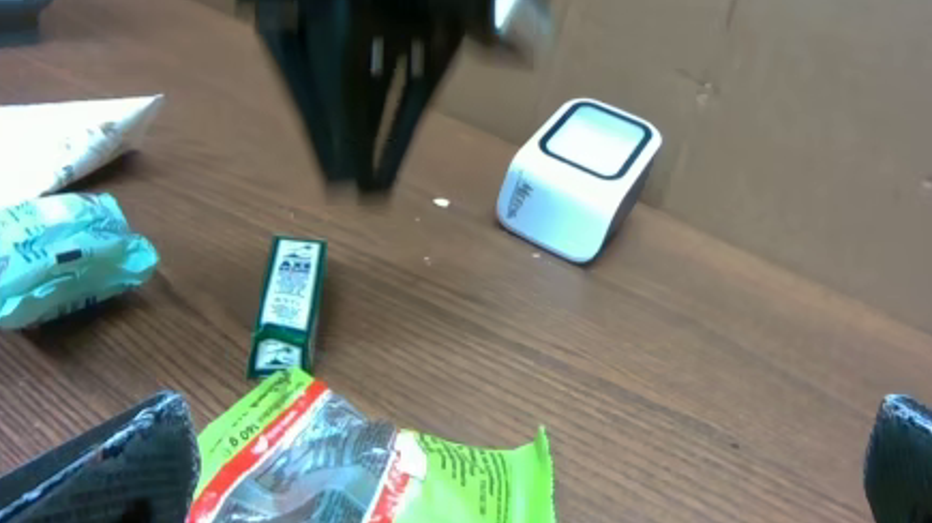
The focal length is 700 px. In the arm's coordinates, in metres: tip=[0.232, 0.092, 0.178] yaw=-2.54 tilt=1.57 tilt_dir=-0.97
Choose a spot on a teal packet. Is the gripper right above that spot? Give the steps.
Teal packet: at (54, 245)
Where the gripper would land: below the image
Offset right in the image ≈ -0.186 m
Offset up in the image ≈ 0.202 m
Image right, in the arm's axes = (cos(yaw), sin(yaw)) = (cos(-2.54), sin(-2.54)) = (-0.824, -0.566)
Image up, in the arm's axes = (-sin(yaw), cos(yaw)) = (0.566, -0.824)
Move = offset right × image right + offset up × image up = -0.186 × (-0.824, -0.566) + 0.202 × (0.566, -0.824) = (0.268, -0.061) m
New position = tip + move = (0.232, 0.092) + (0.268, -0.061) = (0.500, 0.031) m
Length of the move = √(0.268² + (-0.061)²) = 0.275 m
Lined up (within 0.02 m)? 0.275 ≥ 0.02, so no
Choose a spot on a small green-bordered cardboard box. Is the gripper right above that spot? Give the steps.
Small green-bordered cardboard box: at (292, 284)
Where the gripper would land: below the image
Offset right in the image ≈ -0.087 m
Offset up in the image ≈ 0.241 m
Image right, in the arm's axes = (cos(yaw), sin(yaw)) = (cos(-2.54), sin(-2.54)) = (-0.824, -0.566)
Image up, in the arm's axes = (-sin(yaw), cos(yaw)) = (0.566, -0.824)
Move = offset right × image right + offset up × image up = -0.087 × (-0.824, -0.566) + 0.241 × (0.566, -0.824) = (0.208, -0.149) m
New position = tip + move = (0.232, 0.092) + (0.208, -0.149) = (0.440, -0.057) m
Length of the move = √(0.208² + (-0.149)²) = 0.256 m
Lined up (within 0.02 m)? 0.256 ≥ 0.02, so no
